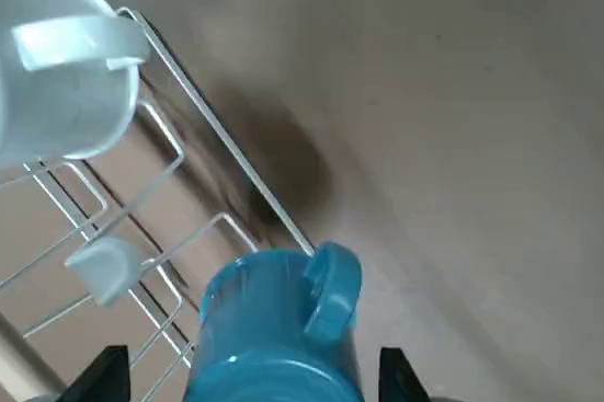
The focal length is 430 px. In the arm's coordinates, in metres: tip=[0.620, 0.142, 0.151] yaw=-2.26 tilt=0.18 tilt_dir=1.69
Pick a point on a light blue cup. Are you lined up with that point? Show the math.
Light blue cup: pixel (277, 376)
Where the gripper would land: (256, 354)
Gap right in the image ≈ 0.011 m
Gap up in the image ≈ 0.003 m
Image right, in the arm's axes = (cos(yaw), sin(yaw)) = (cos(-2.26), sin(-2.26)) = (-0.636, -0.772)
Image up, in the arm's axes = (-sin(yaw), cos(yaw)) = (0.772, -0.636)
Move = gap right × image right + gap up × image up = 0.011 × (-0.636, -0.772) + 0.003 × (0.772, -0.636) = (-0.005, -0.010) m
New position = tip + move = (0.620, 0.142) + (-0.005, -0.010) = (0.615, 0.132) m
Length of the move = √((-0.005)² + (-0.010)²) = 0.011 m
Lined up (within 0.02 m)? 0.011 < 0.02, so yes
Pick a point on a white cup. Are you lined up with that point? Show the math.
White cup: pixel (25, 69)
Where the gripper would land: (256, 354)
Gap right in the image ≈ -0.066 m
Gap up in the image ≈ 0.099 m
Image right, in the arm's axes = (cos(yaw), sin(yaw)) = (cos(-2.26), sin(-2.26)) = (-0.636, -0.772)
Image up, in the arm's axes = (-sin(yaw), cos(yaw)) = (0.772, -0.636)
Move = gap right × image right + gap up × image up = -0.066 × (-0.636, -0.772) + 0.099 × (0.772, -0.636) = (0.118, -0.012) m
New position = tip + move = (0.620, 0.142) + (0.118, -0.012) = (0.738, 0.130) m
Length of the move = √(0.118² + (-0.012)²) = 0.119 m
Lined up (within 0.02 m)? 0.119 ≥ 0.02, so no
